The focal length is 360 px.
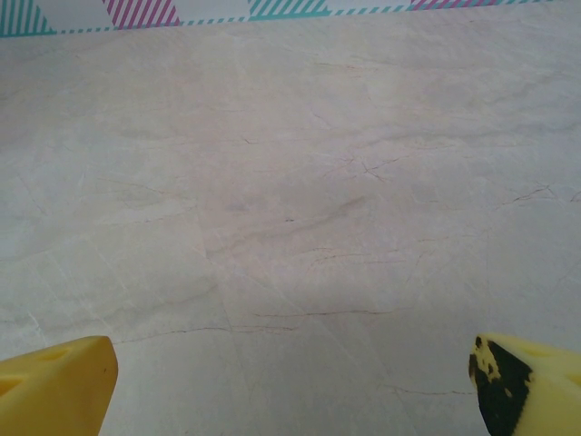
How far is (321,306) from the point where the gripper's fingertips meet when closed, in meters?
0.079

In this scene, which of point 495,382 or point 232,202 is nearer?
point 495,382

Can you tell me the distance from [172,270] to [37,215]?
4.46 inches

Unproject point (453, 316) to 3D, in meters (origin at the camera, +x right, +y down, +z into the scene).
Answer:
(0.075, 0.044, 0.159)

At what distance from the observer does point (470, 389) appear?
141 millimetres

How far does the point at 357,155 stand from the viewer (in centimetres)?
23.0

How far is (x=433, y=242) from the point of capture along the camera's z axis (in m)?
0.184

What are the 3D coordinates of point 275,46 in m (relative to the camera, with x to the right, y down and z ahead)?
(-0.010, -0.162, 0.333)

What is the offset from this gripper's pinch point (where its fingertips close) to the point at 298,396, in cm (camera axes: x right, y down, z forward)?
(0.3, 3.8, 5.4)

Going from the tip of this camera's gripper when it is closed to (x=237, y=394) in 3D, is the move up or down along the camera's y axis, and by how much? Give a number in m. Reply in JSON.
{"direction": "down", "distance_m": 0.039}

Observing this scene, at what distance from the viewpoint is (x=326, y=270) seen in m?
0.182

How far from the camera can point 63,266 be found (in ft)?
0.668

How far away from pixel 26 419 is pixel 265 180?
0.580ft

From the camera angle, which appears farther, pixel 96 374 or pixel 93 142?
pixel 93 142

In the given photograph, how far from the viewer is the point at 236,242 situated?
19.9 cm

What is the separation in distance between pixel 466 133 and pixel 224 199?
16.1cm

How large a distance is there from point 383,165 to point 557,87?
0.471 ft

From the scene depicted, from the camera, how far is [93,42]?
392 mm

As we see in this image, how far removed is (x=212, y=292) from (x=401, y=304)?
9.3 centimetres

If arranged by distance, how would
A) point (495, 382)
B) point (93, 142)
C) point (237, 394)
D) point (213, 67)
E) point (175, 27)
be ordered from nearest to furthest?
point (495, 382) < point (237, 394) < point (93, 142) < point (213, 67) < point (175, 27)

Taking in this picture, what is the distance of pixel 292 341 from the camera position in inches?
6.35

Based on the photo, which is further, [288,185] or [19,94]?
[19,94]

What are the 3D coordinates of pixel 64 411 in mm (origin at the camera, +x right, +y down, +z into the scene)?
(-46, 40, 74)

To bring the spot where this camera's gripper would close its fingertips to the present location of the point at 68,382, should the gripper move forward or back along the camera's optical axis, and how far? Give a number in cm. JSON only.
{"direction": "back", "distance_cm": 1.8}

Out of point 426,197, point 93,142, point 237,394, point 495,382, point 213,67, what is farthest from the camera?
point 213,67

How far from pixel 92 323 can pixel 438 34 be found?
0.343 meters

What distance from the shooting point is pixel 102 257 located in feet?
0.671
